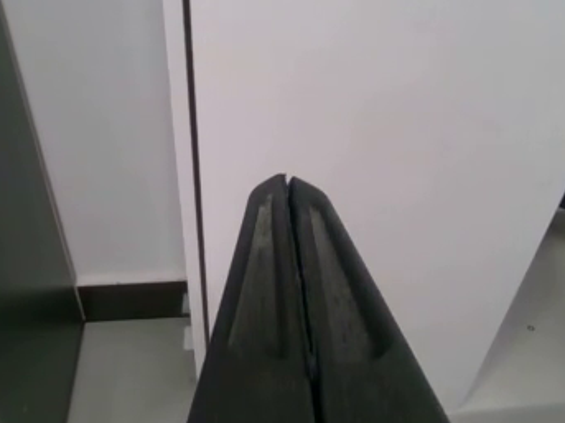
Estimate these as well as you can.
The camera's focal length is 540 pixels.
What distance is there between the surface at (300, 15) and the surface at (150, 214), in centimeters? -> approximately 45.2cm
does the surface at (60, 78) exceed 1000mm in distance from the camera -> no
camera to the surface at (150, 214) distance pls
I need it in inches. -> approximately 26.5in
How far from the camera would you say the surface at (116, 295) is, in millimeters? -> approximately 750mm
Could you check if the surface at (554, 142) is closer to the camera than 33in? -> yes
